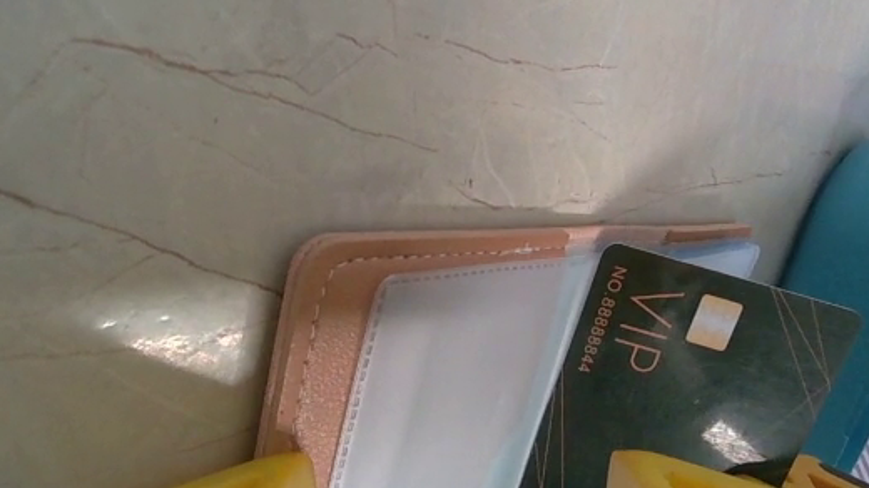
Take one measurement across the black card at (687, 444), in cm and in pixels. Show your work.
Real size: about 5.3 cm
Edges: (551, 396), (781, 478)
Size in the image = sqrt((781 - 551)^2 + (478 - 396)^2) = 244 px
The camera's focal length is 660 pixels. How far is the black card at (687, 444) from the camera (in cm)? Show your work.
Distance from the camera = focal length * real size / size in the image = 660 * 5.3 / 244 = 14.3 cm
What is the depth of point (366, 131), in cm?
8.6
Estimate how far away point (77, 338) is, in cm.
6.9
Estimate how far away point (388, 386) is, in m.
0.102
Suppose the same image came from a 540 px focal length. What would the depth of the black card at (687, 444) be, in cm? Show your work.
Distance from the camera = focal length * real size / size in the image = 540 * 5.3 / 244 = 11.7 cm
